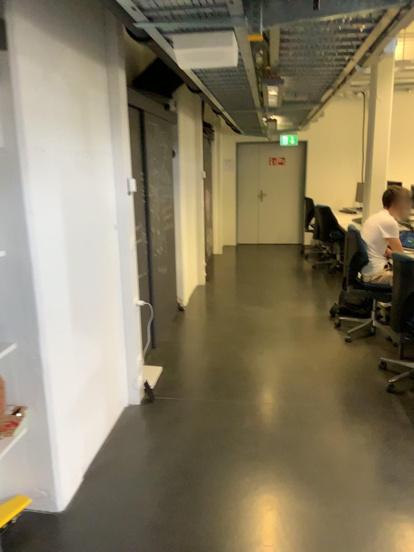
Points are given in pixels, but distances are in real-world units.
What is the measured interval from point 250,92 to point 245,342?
2140mm

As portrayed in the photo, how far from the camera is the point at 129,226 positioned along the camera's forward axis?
2934 mm

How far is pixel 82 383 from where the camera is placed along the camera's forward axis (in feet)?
7.84

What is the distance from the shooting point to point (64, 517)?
2145mm

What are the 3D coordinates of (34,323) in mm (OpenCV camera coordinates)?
(-738, 230, 1978)

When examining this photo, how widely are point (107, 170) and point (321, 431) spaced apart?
6.63 ft

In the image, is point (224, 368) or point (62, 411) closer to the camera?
point (62, 411)

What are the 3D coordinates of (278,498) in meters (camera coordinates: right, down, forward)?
(0.35, 1.11, 2.23)

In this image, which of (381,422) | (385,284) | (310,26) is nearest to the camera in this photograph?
(310,26)

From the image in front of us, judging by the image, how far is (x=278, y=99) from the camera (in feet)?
12.6

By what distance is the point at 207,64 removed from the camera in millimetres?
2221

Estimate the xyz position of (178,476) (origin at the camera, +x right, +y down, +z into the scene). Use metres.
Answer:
(-0.14, 1.08, 2.40)

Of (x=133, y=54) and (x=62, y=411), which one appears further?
(x=133, y=54)

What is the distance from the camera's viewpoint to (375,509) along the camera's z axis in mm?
2150

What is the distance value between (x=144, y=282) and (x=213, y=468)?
178 cm

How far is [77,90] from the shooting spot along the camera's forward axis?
2.28 m

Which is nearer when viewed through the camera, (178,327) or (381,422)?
(381,422)

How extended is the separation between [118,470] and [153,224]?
81.6 inches

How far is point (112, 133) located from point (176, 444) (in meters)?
1.88

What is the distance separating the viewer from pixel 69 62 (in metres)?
2.17

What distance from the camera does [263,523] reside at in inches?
81.4

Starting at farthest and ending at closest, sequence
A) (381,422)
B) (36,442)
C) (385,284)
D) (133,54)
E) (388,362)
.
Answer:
(385,284) > (388,362) > (133,54) > (381,422) > (36,442)

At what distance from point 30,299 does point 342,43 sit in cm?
189
